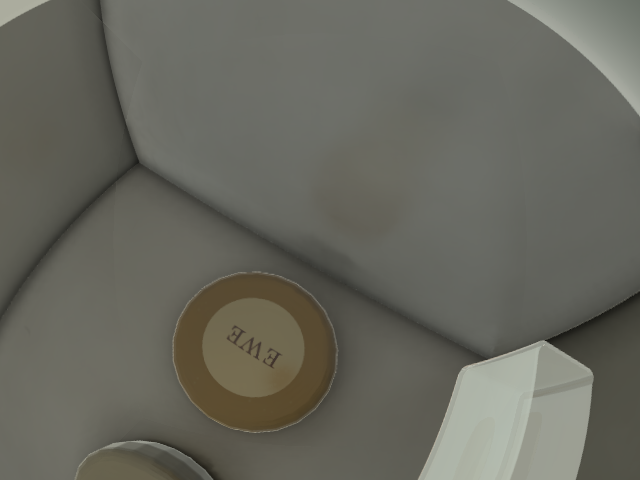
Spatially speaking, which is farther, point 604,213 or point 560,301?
point 560,301

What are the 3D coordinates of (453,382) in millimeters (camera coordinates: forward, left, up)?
(209, -131, -140)

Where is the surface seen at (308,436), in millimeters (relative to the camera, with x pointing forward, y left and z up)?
(169, 9, -156)

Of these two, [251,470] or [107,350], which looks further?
[107,350]

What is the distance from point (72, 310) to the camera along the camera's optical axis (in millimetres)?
174

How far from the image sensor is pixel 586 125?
2.47 inches

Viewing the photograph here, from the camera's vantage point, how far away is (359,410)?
0.187 metres

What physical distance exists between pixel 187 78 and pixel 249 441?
0.917 ft

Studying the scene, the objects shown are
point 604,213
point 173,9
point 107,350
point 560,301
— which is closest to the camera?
point 604,213

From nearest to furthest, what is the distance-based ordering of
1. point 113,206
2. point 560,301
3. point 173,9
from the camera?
point 173,9 → point 560,301 → point 113,206

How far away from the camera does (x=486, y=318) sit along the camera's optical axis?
185mm

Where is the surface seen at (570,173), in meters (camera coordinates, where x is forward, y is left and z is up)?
(0.081, -0.118, 0.031)

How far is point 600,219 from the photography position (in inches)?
3.21

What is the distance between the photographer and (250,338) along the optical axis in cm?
15.1

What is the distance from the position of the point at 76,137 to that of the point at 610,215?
438 millimetres

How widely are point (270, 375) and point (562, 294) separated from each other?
0.204 metres

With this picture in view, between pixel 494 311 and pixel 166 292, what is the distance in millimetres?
285

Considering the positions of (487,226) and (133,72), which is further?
(133,72)

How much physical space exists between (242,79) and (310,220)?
0.380 ft

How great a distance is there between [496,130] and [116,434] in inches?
13.00

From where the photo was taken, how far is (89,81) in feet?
0.524

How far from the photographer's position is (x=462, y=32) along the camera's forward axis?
70mm

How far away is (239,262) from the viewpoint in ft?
0.796
